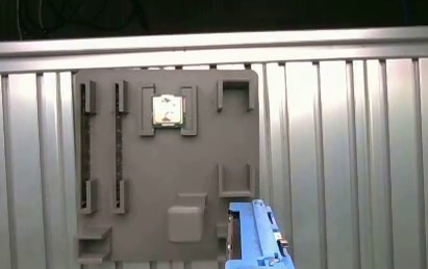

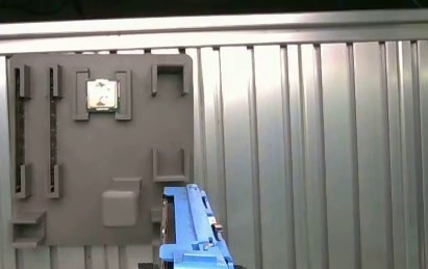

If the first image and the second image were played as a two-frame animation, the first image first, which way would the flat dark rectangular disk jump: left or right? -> left
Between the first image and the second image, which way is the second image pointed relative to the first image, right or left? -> right
